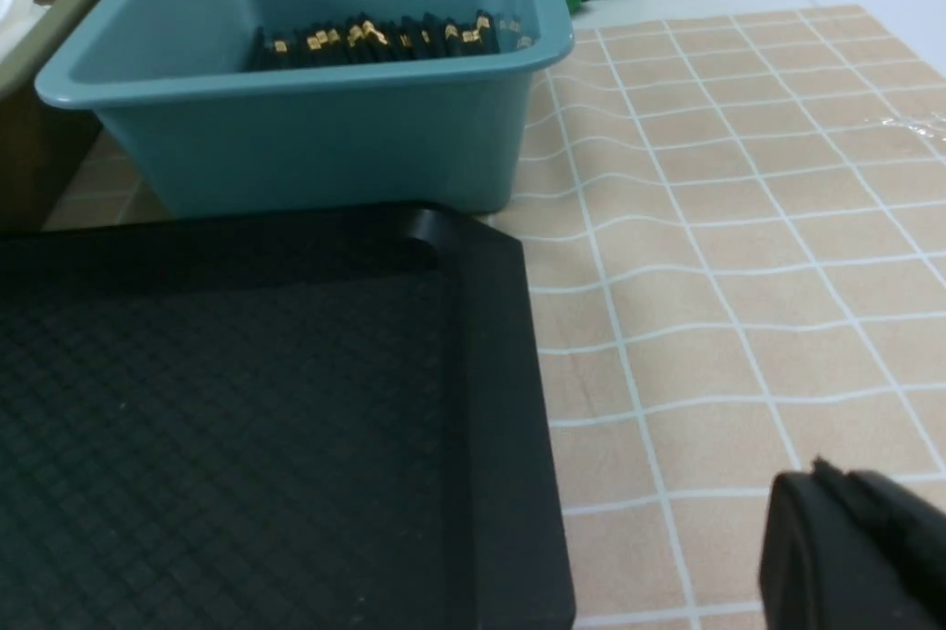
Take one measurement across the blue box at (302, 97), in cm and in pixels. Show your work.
Actual span ≈ 19.9 cm
Endpoints: (41, 97), (528, 97)
Apparent span = 528 - 41 = 487 px
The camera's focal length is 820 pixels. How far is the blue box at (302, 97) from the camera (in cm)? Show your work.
Distance from the camera = focal length · actual span / apparent span = 820 · 19.9 / 487 = 33.5 cm
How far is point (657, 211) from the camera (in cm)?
41.1
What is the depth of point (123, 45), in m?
0.402
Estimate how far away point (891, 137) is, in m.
0.456
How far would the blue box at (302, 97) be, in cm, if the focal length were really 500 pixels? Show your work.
Distance from the camera = focal length · actual span / apparent span = 500 · 19.9 / 487 = 20.4 cm
